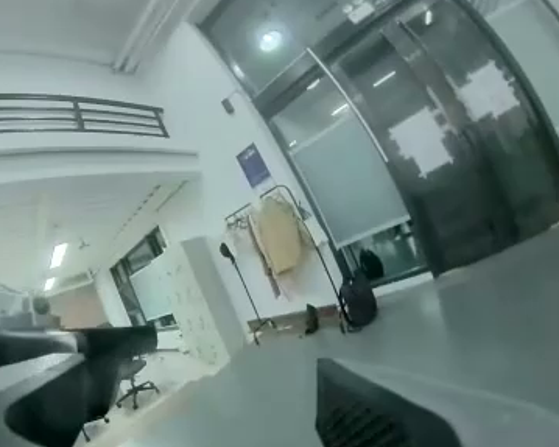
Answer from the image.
What is the depth value of the surface at [240, 315]? Answer in m. Just the number. -> 3.14
Let me know the depth of the surface at [207, 126]. Answer in m. Just the number. -> 2.88
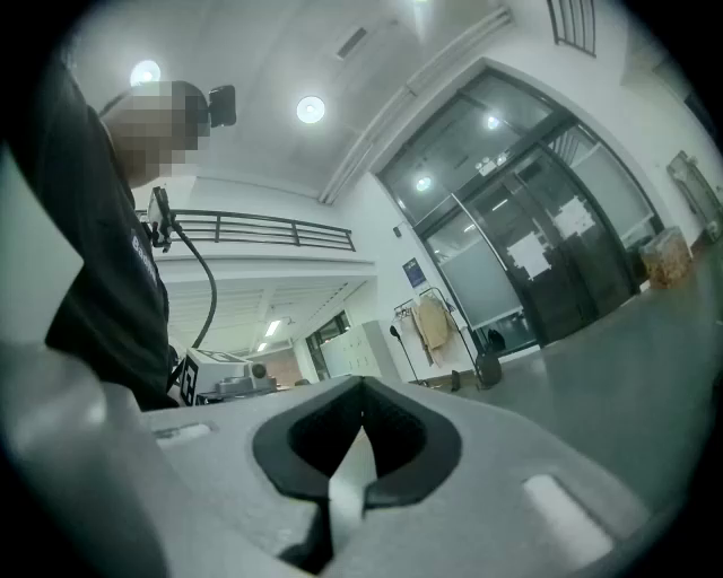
What is the depth value of the surface at [299, 364]? Answer in m. Just the number. -> 5.74
Let me know the depth of the surface at [462, 198]. Answer in m. Just the number. -> 2.24
